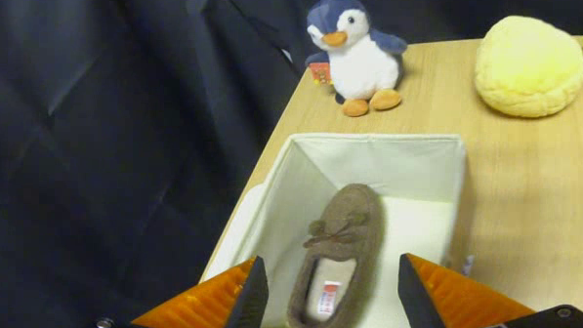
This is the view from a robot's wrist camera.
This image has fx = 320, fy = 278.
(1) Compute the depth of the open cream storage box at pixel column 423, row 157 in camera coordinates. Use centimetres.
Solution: 28 cm
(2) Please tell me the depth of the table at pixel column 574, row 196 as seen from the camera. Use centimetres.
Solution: 28 cm
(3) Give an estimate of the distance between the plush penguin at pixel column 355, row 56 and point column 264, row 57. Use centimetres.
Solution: 50 cm
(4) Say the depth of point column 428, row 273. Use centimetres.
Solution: 12 cm
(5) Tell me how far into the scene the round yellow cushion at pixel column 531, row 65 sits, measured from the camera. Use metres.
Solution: 0.30 m
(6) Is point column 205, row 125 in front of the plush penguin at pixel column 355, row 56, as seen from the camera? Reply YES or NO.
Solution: NO
